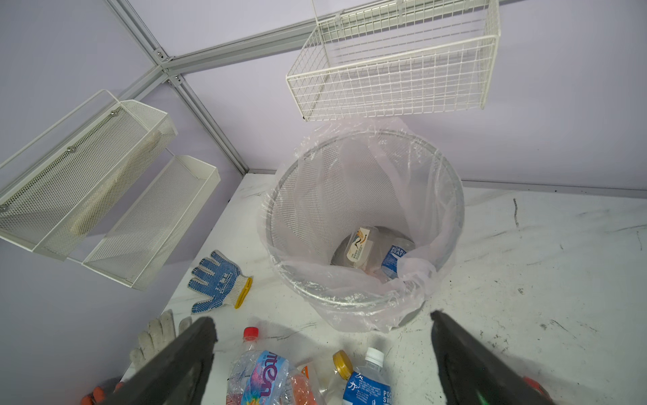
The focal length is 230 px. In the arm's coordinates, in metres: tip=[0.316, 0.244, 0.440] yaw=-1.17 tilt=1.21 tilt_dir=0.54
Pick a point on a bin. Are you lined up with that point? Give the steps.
Bin: pixel (452, 210)
Spot straight below the gripper: (397, 387)
Error right in the image ≈ 0.114 m
Error up in the image ≈ 0.138 m
Image right, in the arm's axes = (cos(yaw), sin(yaw)) = (cos(-1.17), sin(-1.17)) = (0.390, -0.921)
Image up, in the arm's axes = (-sin(yaw), cos(yaw)) = (0.921, 0.390)
Move = error right × image right + error up × image up = 0.114 × (0.390, -0.921) + 0.138 × (0.921, 0.390) = (0.172, -0.051) m
Target = tip + move = (0.316, 0.244) + (0.172, -0.051) = (0.488, 0.193) m
Distance to move = √(0.172² + (-0.051)²) = 0.179 m
Lined up (within 0.02 m)? 0.179 ≥ 0.02, so no
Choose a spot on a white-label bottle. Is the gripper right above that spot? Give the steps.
White-label bottle: pixel (361, 245)
Spot straight below the gripper: (397, 387)
Error right in the image ≈ -0.020 m
Error up in the image ≈ 0.218 m
Image right, in the arm's axes = (cos(yaw), sin(yaw)) = (cos(-1.17), sin(-1.17)) = (0.390, -0.921)
Image up, in the arm's axes = (-sin(yaw), cos(yaw)) = (0.921, 0.390)
Move = error right × image right + error up × image up = -0.020 × (0.390, -0.921) + 0.218 × (0.921, 0.390) = (0.193, 0.103) m
Target = tip + move = (0.316, 0.244) + (0.193, 0.103) = (0.509, 0.347) m
Distance to move = √(0.193² + 0.103²) = 0.219 m
Lined up (within 0.02 m)? 0.219 ≥ 0.02, so no
